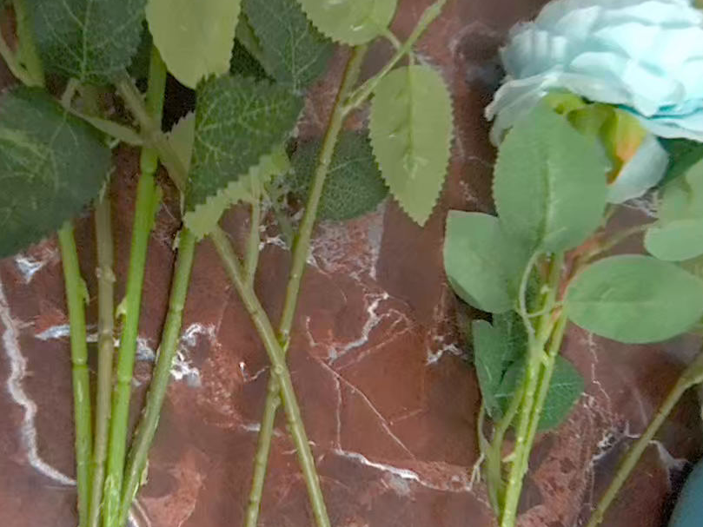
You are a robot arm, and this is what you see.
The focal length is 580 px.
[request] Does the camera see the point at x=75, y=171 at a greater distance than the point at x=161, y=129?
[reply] no
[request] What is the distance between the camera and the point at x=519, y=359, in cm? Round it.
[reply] 25 centimetres
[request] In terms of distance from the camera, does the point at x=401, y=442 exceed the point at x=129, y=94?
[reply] yes
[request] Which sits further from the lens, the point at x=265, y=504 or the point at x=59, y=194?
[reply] the point at x=265, y=504
